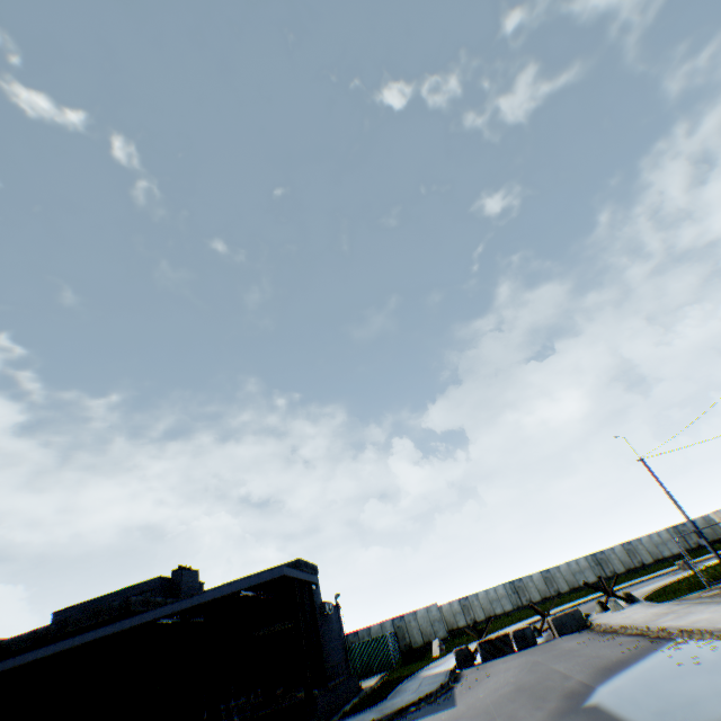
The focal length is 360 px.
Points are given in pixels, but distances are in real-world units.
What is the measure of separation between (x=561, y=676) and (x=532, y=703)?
2.42 metres

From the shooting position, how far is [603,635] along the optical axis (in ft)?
49.4

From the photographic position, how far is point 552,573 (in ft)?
151

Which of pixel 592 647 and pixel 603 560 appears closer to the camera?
pixel 592 647

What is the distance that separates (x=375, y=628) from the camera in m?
36.2

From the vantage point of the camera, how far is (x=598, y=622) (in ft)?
56.7

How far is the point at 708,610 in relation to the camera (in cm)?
1218

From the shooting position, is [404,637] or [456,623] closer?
[404,637]

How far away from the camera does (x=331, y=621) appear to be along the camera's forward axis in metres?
24.2

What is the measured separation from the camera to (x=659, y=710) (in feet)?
21.9

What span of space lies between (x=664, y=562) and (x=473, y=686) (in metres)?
43.7

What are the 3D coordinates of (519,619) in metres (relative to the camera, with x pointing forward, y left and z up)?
(35.56, -15.73, -25.50)

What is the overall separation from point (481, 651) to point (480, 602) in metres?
31.9

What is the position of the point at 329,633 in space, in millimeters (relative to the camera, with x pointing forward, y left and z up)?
(22969, 1974, -17406)

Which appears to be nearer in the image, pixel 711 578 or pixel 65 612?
pixel 711 578

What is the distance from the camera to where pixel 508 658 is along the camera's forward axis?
17.3m

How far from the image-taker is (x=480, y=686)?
13.5 m

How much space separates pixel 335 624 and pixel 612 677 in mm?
20008

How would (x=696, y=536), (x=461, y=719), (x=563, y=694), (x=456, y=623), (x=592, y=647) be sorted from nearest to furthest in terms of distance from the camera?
(x=563, y=694), (x=461, y=719), (x=592, y=647), (x=696, y=536), (x=456, y=623)

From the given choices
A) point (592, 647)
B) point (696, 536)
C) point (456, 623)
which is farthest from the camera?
point (456, 623)

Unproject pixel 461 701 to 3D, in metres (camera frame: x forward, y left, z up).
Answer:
(12.27, -3.43, -11.60)

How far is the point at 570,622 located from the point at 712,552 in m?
14.4

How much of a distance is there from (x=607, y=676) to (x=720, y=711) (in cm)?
464
